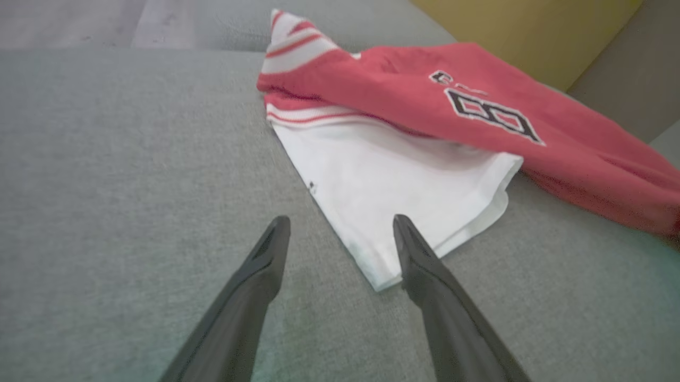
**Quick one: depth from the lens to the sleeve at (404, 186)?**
~6.3 in

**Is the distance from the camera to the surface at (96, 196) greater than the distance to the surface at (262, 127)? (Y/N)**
N

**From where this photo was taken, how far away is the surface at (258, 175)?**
~5.7 in

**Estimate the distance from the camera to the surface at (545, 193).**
~8.0 in

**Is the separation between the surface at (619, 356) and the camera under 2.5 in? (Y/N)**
N

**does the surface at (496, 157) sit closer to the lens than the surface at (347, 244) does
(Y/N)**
N

